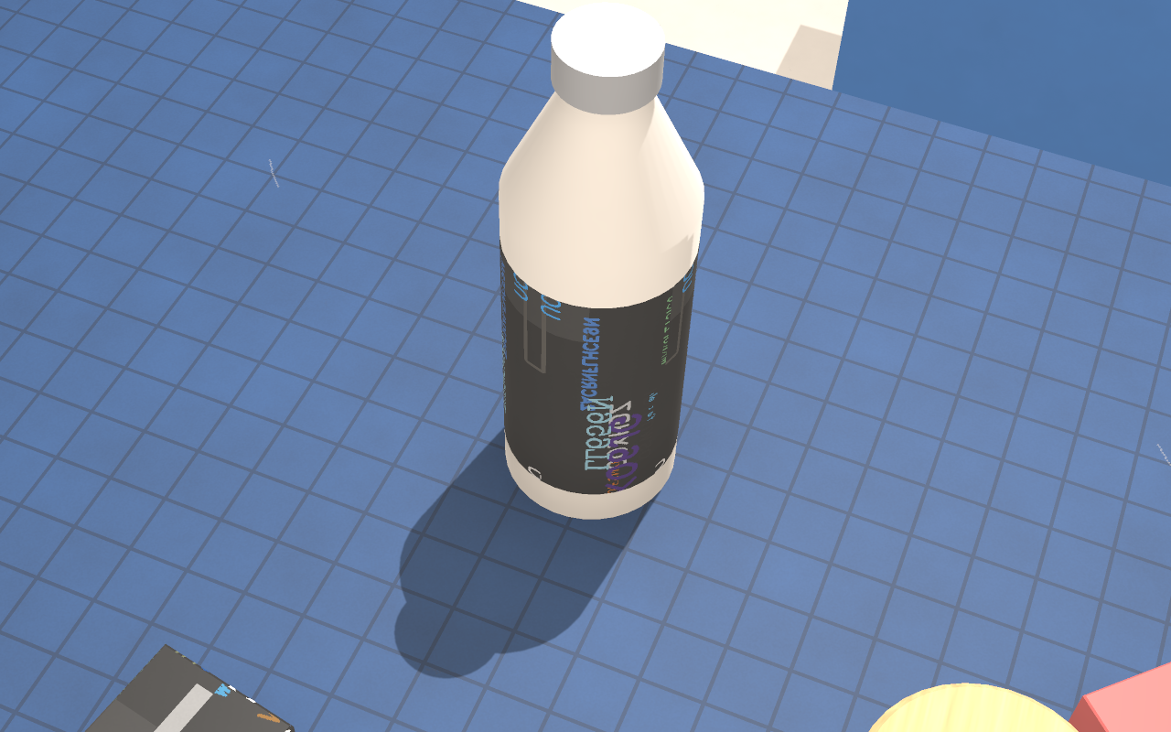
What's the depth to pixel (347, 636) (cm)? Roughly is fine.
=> 52cm
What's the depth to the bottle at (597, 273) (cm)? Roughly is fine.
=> 45cm
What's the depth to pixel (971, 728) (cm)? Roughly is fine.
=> 39cm
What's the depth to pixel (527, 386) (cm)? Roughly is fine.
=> 51cm
